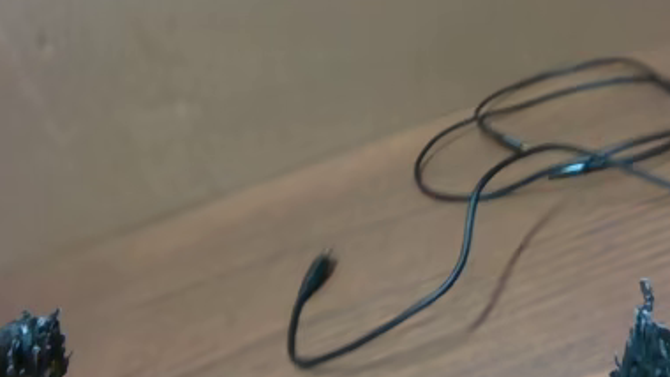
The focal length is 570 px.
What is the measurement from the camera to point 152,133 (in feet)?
2.071

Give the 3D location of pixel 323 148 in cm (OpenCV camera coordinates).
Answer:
(-1.2, -4.5, 64.5)

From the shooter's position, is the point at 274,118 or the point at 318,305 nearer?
the point at 318,305

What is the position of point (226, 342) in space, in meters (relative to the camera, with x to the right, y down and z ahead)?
(-0.079, 0.112, 0.431)

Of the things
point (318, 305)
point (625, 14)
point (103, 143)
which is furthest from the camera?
point (103, 143)

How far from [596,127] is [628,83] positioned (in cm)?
8.3

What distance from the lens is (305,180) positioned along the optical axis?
0.620 metres

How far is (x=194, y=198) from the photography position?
66.9 cm

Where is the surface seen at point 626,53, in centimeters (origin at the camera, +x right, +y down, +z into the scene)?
(31.2, -14.4, 59.3)

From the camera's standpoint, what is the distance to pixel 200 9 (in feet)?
1.877

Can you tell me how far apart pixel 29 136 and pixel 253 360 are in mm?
400

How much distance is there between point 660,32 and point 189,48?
50.2 centimetres

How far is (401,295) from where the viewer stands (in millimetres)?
403

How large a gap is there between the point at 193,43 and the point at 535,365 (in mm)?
448

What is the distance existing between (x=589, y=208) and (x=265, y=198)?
33.4cm

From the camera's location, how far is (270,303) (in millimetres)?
451

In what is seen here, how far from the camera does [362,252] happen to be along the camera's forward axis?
0.462 metres

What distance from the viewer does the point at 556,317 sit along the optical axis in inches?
13.14

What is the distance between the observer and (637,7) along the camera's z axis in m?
0.580

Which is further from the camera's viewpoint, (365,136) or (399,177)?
(365,136)

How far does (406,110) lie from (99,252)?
1.248 ft

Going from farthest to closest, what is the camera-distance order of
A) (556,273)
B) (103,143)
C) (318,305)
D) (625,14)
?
1. (103,143)
2. (625,14)
3. (318,305)
4. (556,273)

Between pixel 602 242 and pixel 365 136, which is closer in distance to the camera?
pixel 602 242
